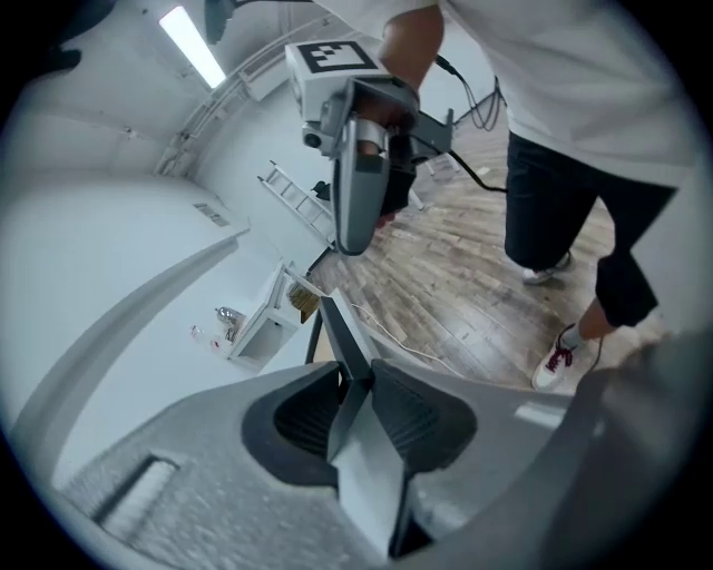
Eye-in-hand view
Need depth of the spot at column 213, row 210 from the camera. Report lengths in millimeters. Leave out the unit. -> 1973
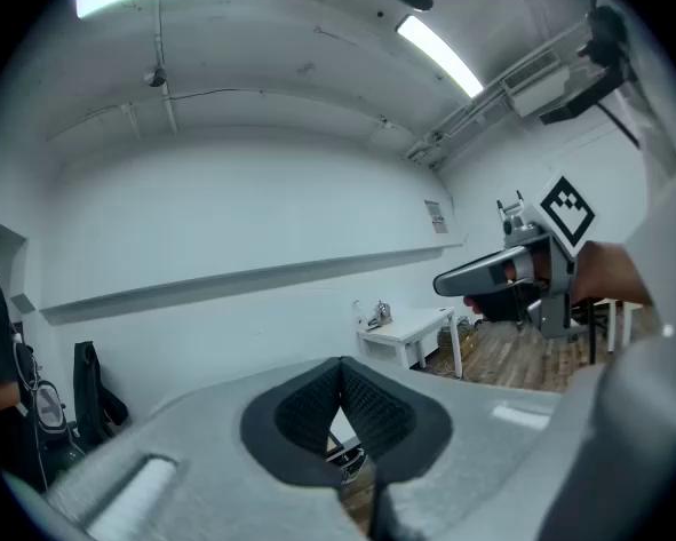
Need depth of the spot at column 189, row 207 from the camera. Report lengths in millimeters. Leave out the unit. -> 1078
